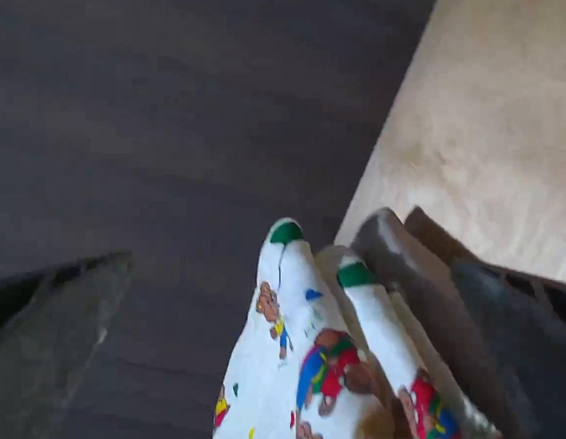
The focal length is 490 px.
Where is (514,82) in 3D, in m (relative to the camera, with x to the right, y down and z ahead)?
(0.152, -0.086, 0.296)

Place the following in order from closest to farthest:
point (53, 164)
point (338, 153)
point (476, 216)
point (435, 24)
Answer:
1. point (476, 216)
2. point (435, 24)
3. point (53, 164)
4. point (338, 153)

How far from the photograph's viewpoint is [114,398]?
45.48 inches

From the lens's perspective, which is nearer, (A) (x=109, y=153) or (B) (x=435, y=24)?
(B) (x=435, y=24)

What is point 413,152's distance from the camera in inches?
15.37

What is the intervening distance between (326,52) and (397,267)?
668 millimetres

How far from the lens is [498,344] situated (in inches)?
3.66

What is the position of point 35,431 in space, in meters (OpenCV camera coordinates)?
(-0.042, 0.037, 0.082)

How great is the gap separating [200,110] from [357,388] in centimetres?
74.8

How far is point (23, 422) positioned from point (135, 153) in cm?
86.6

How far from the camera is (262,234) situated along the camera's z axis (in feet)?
3.397

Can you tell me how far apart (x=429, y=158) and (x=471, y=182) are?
5.5 cm

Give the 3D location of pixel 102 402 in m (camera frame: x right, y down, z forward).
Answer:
(-0.419, 0.433, 1.153)

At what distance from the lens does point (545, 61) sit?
273 millimetres

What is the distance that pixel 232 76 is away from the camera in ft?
2.839

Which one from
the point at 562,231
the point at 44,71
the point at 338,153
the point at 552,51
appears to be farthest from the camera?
the point at 338,153

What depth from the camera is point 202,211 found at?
98.1 cm

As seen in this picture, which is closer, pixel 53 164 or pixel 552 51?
pixel 552 51

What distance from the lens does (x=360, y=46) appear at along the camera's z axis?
0.886 meters

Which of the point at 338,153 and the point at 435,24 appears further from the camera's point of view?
the point at 338,153

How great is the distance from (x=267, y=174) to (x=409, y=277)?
0.698 m

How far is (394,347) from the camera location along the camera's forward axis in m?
0.220

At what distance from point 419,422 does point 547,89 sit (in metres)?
0.202
